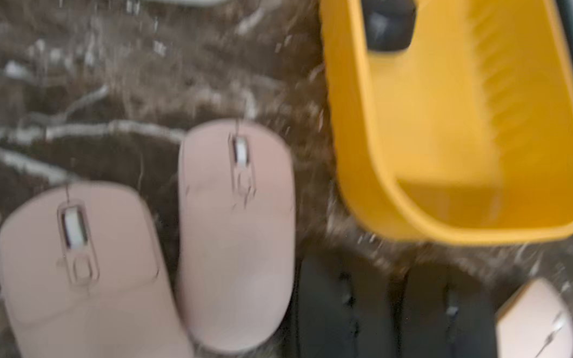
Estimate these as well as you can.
pixel column 199, row 134 camera range ... 7.4 in
depth at pixel column 52, row 239 ... 6.0 in
depth at pixel column 6, row 61 ... 7.8 in
depth of pixel column 28, row 291 ... 5.6 in
lens-to-pixel column 5, row 76 distance ... 7.7 in
measured distance pixel column 340, row 91 to pixel column 5, row 76 ... 6.6 in
